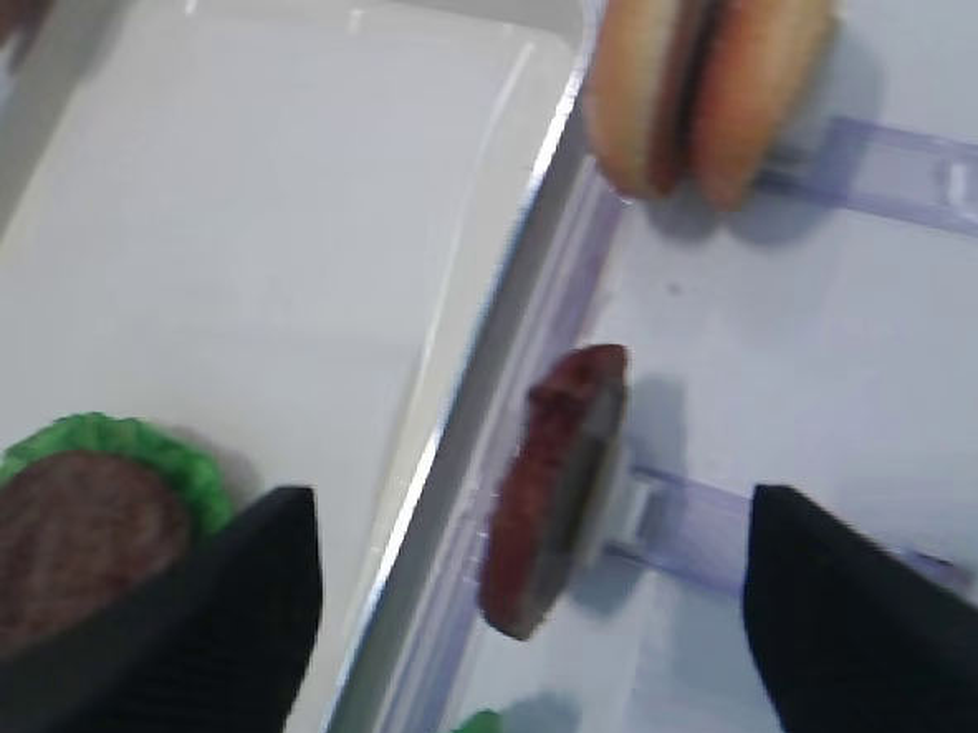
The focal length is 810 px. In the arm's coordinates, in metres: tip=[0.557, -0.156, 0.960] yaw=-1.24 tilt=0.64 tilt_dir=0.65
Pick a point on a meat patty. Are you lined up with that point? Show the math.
Meat patty: at (541, 497)
Going straight down, the gripper lands at: (637, 548)
Error right in the picture ≈ -0.015 m
Error up in the picture ≈ 0.012 m
Picture right, in the arm's axes = (cos(yaw), sin(yaw)) = (cos(-1.24), sin(-1.24)) = (0.325, -0.946)
Picture up, in the arm's axes = (-sin(yaw), cos(yaw)) = (0.946, 0.325)
Move = error right · picture right + error up · picture up = -0.015 · (0.325, -0.946) + 0.012 · (0.946, 0.325) = (0.006, 0.018) m
Target = tip + move = (0.557, -0.156) + (0.006, 0.018) = (0.563, -0.138) m
Length of the move = √(0.006² + 0.018²) = 0.019 m
Lined up (within 0.02 m)? 0.019 < 0.02, so yes
